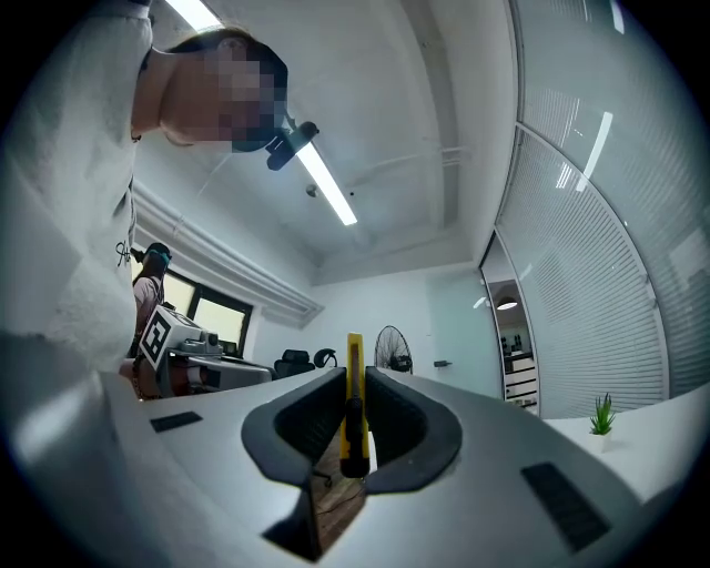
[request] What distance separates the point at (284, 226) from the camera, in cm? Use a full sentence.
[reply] The point at (284, 226) sits 296.5 cm from the camera.
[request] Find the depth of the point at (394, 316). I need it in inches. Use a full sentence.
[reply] The camera is separated from the point at (394, 316) by 100.5 in.
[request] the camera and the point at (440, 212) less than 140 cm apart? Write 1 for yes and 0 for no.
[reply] 0
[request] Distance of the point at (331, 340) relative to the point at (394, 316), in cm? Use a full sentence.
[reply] Measured point to point, the point at (394, 316) and the point at (331, 340) are 117.5 cm apart.
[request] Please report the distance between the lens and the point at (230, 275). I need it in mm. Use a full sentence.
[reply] The point at (230, 275) is at a depth of 2010 mm.
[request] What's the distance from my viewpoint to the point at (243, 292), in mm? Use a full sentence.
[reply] In this image, the depth of the point at (243, 292) is roughly 2266 mm.
